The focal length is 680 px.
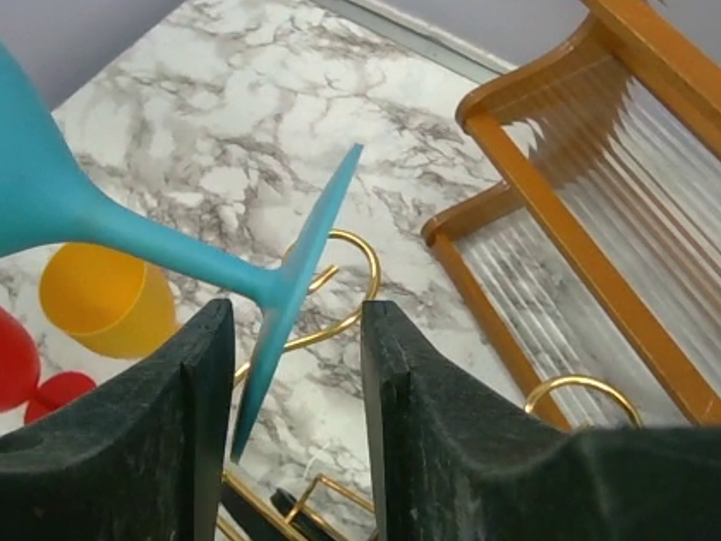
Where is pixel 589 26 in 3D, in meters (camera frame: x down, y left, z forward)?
(-0.169, -0.159, 0.465)

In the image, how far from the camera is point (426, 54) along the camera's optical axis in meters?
0.739

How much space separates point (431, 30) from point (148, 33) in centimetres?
36.0

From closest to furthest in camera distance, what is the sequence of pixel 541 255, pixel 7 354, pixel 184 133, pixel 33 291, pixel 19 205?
pixel 19 205 < pixel 7 354 < pixel 541 255 < pixel 33 291 < pixel 184 133

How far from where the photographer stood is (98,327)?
18.72 inches

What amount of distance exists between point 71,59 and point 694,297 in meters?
0.747

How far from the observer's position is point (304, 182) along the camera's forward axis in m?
0.680

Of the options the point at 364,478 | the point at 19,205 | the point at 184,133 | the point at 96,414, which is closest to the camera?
the point at 96,414

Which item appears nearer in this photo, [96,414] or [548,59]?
[96,414]

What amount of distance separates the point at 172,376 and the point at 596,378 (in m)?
0.500

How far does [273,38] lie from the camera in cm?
78.7

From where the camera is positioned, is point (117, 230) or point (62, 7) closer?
point (117, 230)

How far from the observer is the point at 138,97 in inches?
30.60

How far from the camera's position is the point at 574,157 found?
54.9 cm

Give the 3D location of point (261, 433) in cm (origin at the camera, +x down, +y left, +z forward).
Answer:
(13.5, 8.2, 56.6)

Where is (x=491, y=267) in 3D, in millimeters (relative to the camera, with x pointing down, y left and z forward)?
(-4, -115, 604)

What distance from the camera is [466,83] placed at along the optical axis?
70.8 cm

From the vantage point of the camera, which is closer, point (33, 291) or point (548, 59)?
point (548, 59)

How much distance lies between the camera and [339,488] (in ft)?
1.738

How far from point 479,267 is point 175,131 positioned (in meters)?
0.373

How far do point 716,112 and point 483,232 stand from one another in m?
0.327

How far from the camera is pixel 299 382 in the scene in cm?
58.2

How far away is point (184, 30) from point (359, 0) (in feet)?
0.731
